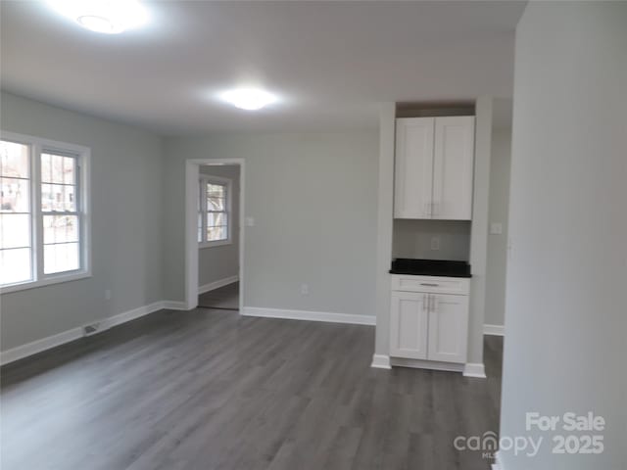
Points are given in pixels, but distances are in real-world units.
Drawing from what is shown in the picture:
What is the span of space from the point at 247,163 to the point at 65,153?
6.97ft

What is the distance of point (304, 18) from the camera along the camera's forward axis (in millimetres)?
2086

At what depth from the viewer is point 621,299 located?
109 cm

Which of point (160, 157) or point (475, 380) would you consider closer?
point (475, 380)

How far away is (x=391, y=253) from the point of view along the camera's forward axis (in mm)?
3830

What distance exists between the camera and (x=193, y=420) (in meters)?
2.73

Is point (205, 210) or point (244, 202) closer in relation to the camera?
point (244, 202)

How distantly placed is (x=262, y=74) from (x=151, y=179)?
3222 mm

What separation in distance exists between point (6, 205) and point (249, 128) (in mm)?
2685

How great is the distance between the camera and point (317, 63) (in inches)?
108

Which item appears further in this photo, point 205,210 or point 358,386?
point 205,210

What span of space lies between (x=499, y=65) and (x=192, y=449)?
10.4 ft

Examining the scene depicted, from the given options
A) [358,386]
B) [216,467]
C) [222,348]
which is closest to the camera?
[216,467]

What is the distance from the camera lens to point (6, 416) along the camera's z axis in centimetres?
272

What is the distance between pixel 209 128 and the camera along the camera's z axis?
5152mm

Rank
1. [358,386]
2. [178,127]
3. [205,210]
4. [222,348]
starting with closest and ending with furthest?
1. [358,386]
2. [222,348]
3. [178,127]
4. [205,210]

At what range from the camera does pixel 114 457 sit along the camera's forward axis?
2299 millimetres

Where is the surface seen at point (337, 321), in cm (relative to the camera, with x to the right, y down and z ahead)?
(31, 113, 526)

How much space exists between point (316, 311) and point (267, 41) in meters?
3.68

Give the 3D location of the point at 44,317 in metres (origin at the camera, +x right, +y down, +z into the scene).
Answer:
(-2.69, 0.83, 4.02)

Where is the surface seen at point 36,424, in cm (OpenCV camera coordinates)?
(-181, 124, 263)

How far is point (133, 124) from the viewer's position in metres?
5.01

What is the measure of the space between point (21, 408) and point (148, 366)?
101 centimetres
